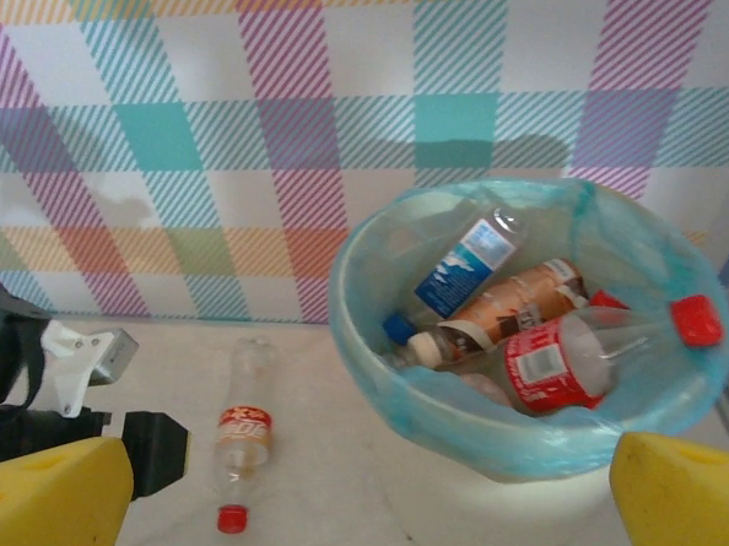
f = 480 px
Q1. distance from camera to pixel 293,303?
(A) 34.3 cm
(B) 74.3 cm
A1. B

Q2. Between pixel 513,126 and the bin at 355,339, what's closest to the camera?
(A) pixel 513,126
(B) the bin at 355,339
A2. B

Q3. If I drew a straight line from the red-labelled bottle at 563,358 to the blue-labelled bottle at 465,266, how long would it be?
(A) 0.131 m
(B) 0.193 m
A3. A

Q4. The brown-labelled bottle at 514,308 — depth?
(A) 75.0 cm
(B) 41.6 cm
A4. B

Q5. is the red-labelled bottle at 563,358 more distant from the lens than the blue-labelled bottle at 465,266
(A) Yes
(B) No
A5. B

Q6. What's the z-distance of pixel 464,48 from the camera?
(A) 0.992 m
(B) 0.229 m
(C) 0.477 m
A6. C

